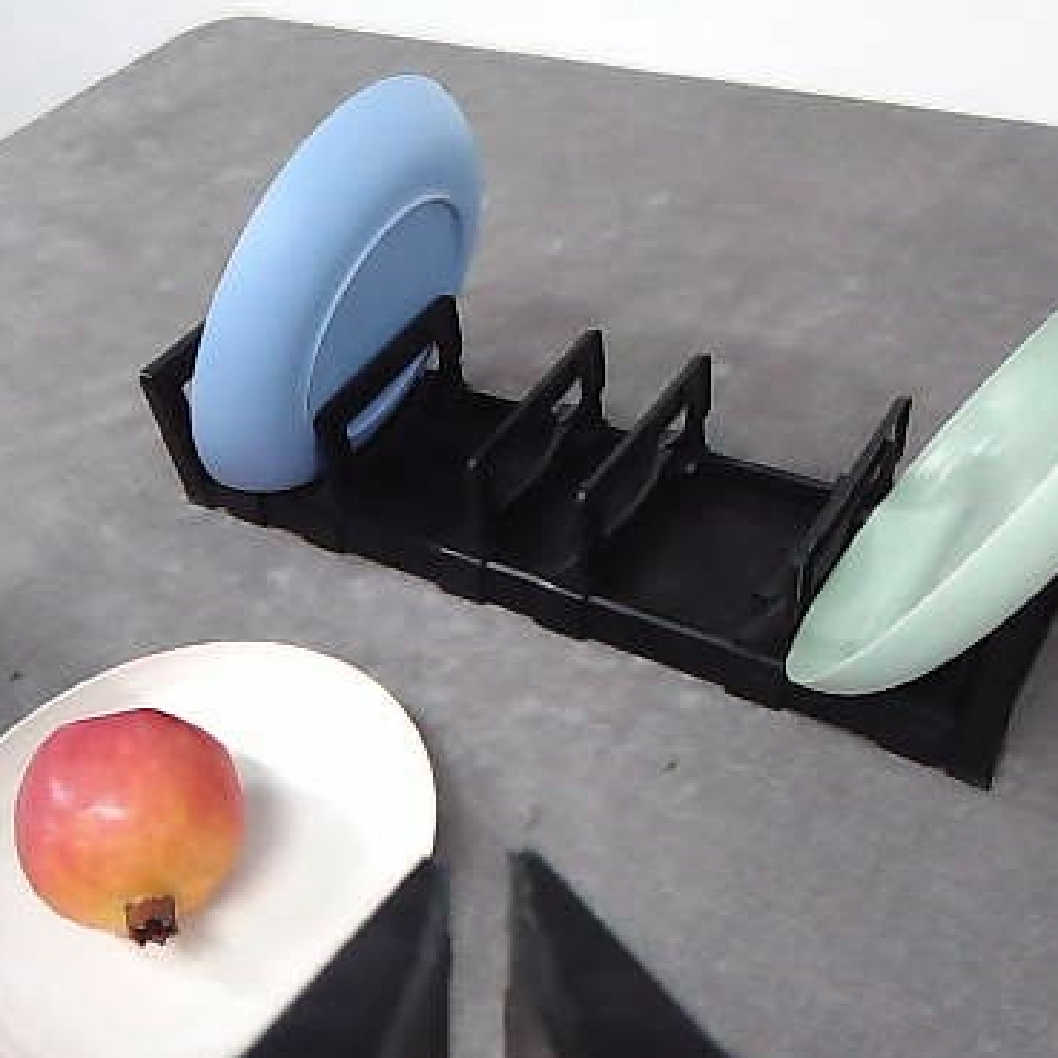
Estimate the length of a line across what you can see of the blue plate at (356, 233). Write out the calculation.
Actual size ≈ 18.3 cm
Opposite edges: (199, 454), (459, 112)
Size in the image = √((459 - 199)² + (454 - 112)²) = 430 px
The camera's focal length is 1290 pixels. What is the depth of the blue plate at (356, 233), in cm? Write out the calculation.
Depth = focal length × actual size / size in the image = 1290 × 18.3 / 430 = 54.9 cm
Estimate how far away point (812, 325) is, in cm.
68.1
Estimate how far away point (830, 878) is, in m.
0.451
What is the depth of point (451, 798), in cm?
50.3
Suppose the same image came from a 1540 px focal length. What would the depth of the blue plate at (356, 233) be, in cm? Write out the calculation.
Depth = focal length × actual size / size in the image = 1540 × 18.3 / 430 = 65.5 cm
